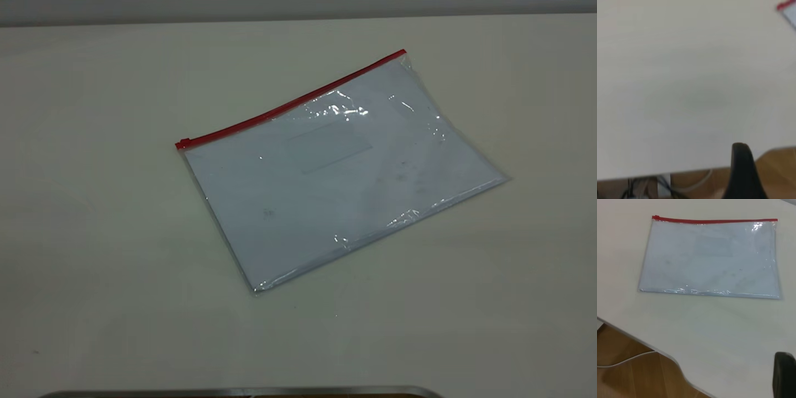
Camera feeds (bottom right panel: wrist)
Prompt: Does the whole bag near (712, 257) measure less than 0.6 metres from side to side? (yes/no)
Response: Yes

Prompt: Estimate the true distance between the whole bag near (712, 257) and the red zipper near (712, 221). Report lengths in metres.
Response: About 0.127 metres

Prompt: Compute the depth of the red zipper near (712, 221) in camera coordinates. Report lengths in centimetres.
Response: About 67.8 centimetres

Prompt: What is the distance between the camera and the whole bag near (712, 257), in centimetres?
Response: About 61.3 centimetres

